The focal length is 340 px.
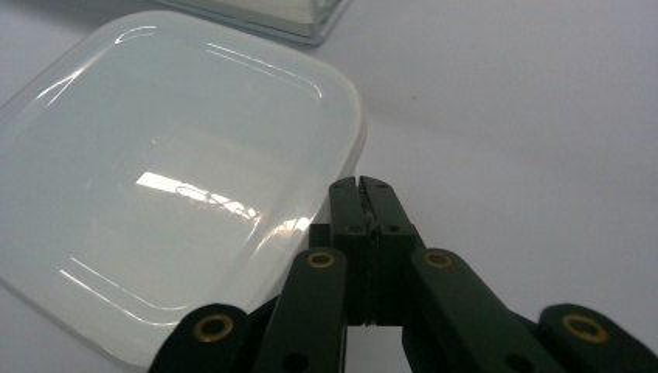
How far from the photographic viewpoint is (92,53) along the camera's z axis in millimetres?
224

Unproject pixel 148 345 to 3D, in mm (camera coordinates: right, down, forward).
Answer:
(-78, 69, 144)

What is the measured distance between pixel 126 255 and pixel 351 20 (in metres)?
0.20

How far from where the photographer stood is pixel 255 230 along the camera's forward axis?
17.1 centimetres

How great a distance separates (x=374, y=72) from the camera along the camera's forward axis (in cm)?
20.7

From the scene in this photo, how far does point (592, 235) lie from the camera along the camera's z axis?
15.6 cm

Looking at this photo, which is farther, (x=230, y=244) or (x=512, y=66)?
(x=512, y=66)

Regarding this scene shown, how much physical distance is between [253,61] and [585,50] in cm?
20.5

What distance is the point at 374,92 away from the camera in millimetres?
200

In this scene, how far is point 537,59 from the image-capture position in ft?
0.67

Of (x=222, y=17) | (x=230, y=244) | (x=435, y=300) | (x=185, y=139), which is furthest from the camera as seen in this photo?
(x=222, y=17)

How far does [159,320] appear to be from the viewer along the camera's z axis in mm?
151

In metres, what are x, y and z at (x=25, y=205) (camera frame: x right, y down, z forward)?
(-0.163, 0.011, 0.181)

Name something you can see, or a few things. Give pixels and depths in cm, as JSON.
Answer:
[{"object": "white lid", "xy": [169, 179], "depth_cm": 18.5}]

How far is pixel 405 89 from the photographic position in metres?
0.20

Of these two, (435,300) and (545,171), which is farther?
(545,171)

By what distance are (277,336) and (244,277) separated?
0.12 m

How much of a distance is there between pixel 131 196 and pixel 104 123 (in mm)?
56
